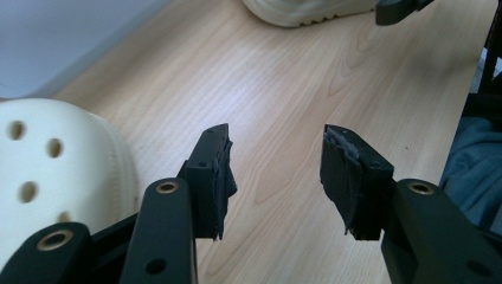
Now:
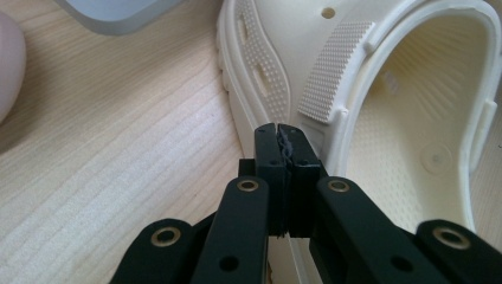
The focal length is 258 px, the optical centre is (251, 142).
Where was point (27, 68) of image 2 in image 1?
out of view
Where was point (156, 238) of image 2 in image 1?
on the gripper
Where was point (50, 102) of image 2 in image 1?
out of view
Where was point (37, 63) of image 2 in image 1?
out of view
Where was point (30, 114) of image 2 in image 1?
out of view
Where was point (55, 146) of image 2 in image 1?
out of view
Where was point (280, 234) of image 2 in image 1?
on the gripper
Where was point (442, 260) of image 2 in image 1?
on the gripper
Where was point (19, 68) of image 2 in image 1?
out of view
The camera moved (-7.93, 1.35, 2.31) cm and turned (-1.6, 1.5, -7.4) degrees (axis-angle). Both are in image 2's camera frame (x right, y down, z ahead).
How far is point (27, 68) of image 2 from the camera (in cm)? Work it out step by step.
Match in image 1: out of view, so can't triangulate
Depth by eye ≈ 14.0 cm
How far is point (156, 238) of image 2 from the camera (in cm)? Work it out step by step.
Match in image 1: it moves with the camera, so can't triangulate
Depth by eye ≈ 5.9 cm
